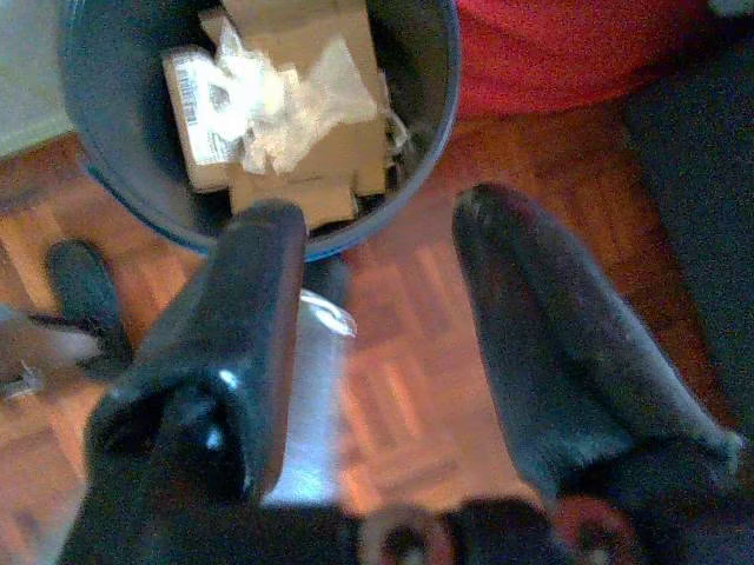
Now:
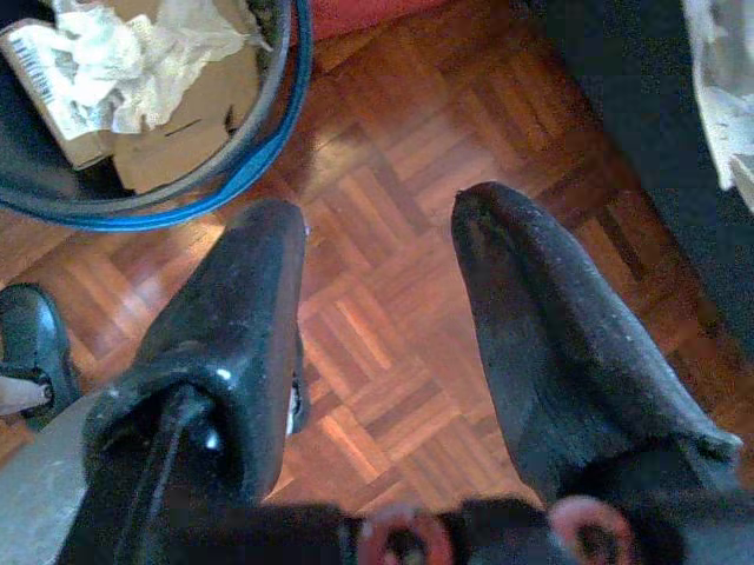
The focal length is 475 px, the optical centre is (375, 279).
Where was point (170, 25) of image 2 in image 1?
[315, 84]
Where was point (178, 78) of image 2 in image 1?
[309, 131]
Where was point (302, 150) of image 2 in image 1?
hidden
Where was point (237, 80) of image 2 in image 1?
[365, 148]
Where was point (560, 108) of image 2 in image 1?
[637, 231]
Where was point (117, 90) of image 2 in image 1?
[251, 129]
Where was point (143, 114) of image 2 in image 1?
[268, 156]
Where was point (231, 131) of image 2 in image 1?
[351, 195]
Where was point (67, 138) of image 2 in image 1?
[197, 163]
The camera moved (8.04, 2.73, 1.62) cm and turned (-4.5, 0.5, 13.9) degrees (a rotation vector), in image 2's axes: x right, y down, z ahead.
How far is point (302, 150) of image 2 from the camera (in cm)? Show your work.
Match in image 1: hidden, so can't triangulate
Depth by eye: about 61.2 cm
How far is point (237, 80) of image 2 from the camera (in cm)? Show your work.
Match in image 1: (365, 148)
Lens distortion: small
Without the rotation = (365, 148) rotated by (4.5, -0.5, -13.9) degrees = (324, 114)
Shift in x = 324 - 237 = 87 px
Pixels from centre = 324 - 375 = -51 px
Depth = (focal length * move right - pixels from centre * move ahead) / shift = (475 * 8.04 - (-51) * 1.62) / 87 = (3819 - (-82.62)) / 87 = 3901.62 / 87 = 44.8 cm
